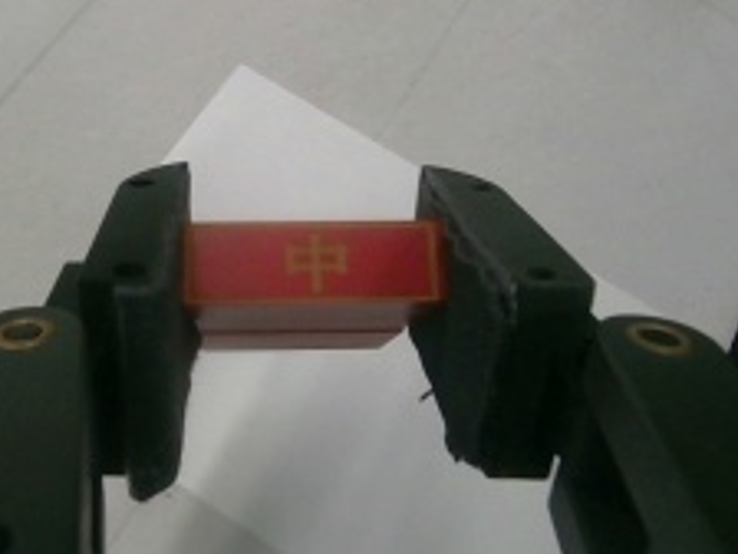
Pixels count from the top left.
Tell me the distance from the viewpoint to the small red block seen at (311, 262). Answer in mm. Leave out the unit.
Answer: 99
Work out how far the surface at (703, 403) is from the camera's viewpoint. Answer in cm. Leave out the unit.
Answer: 7.3
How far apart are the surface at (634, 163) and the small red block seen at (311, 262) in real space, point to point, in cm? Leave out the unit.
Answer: 14.8
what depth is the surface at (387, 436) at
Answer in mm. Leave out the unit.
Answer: 176
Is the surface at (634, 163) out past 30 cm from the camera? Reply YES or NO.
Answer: NO
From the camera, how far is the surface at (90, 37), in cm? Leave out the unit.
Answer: 19.5
